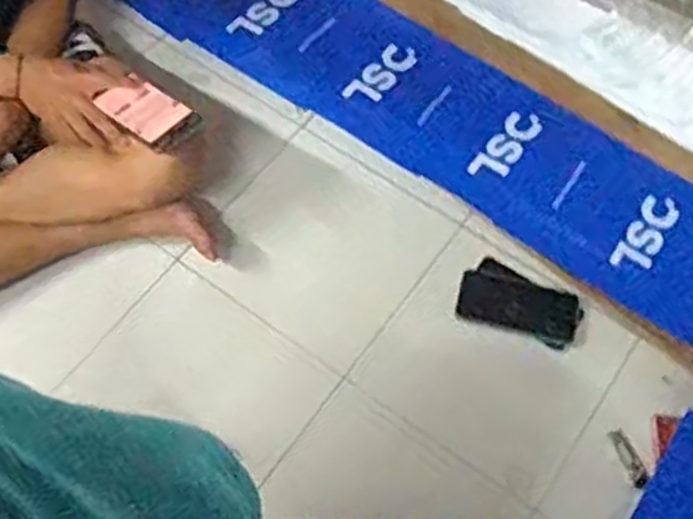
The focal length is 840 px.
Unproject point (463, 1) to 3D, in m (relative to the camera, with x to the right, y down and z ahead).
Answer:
(0.215, -0.471, 1.536)

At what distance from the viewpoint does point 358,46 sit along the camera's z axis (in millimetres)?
1421

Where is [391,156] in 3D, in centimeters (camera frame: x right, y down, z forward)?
(7.3, -16.8, 137.1)

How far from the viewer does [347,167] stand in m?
1.330

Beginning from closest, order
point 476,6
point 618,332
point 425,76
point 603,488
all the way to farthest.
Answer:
point 603,488
point 618,332
point 425,76
point 476,6

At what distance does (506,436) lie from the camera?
1.129 metres

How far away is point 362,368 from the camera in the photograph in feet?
3.865

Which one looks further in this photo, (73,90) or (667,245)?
(667,245)

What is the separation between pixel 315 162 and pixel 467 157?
0.240 m

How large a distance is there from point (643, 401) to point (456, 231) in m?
0.357

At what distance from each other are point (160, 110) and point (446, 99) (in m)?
0.490

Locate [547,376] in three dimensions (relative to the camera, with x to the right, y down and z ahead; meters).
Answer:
(0.280, 0.163, 1.173)

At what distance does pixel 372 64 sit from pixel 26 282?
648 mm

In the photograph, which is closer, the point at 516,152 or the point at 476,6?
the point at 516,152

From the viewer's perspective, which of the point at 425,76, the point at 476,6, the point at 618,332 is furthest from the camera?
the point at 476,6

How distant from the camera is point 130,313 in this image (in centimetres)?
119.6

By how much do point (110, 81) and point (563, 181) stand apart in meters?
0.681

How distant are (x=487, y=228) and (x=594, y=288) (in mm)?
181

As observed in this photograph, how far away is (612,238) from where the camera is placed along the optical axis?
4.122ft

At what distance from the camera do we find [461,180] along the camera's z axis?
132.7 centimetres

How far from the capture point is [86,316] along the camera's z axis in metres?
1.188

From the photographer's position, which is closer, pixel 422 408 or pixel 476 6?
pixel 422 408

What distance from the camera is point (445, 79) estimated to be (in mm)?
1366
